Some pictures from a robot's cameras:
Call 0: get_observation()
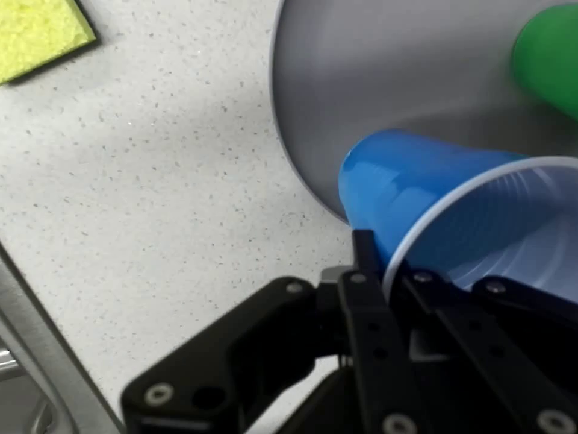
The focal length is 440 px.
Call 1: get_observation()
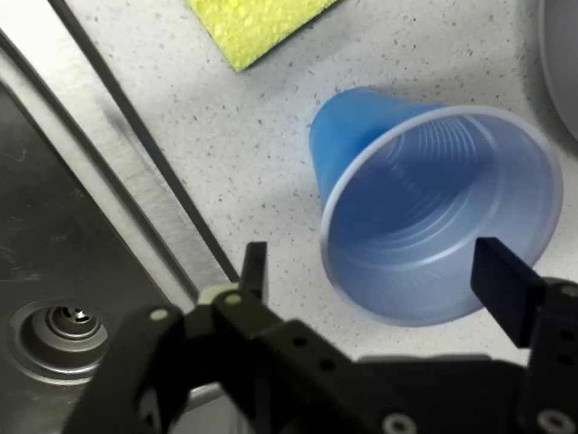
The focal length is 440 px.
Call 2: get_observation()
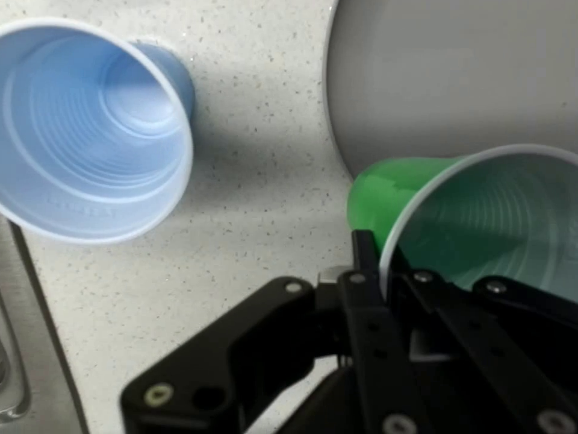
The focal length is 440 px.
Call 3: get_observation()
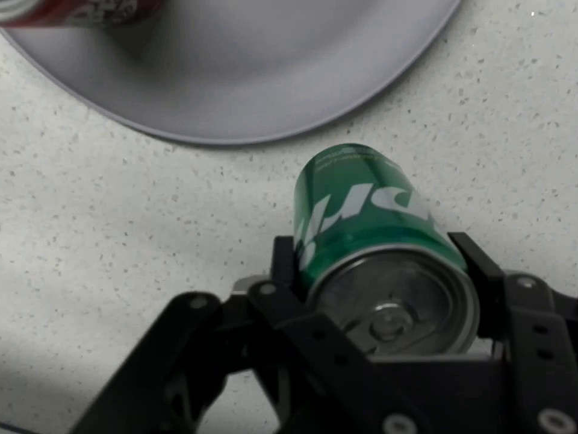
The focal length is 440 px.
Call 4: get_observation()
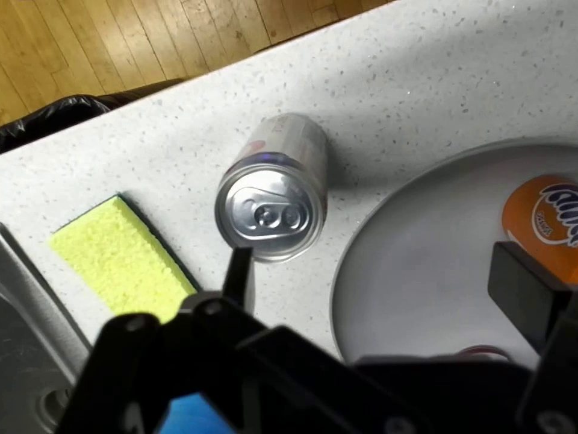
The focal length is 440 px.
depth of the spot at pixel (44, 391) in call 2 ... 38.9 centimetres
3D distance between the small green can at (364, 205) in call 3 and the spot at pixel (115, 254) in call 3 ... 19.4 centimetres
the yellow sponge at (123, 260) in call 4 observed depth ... 33.9 centimetres
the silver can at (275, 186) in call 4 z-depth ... 21.2 centimetres
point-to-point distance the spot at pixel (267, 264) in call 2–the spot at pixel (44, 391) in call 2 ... 23.4 centimetres
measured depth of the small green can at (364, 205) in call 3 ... 14.9 centimetres
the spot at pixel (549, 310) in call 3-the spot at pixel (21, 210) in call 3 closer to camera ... the spot at pixel (549, 310) in call 3
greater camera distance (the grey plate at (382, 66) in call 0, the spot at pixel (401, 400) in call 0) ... the grey plate at (382, 66) in call 0
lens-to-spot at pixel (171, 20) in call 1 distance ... 22.4 centimetres
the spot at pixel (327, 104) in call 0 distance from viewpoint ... 30.1 centimetres
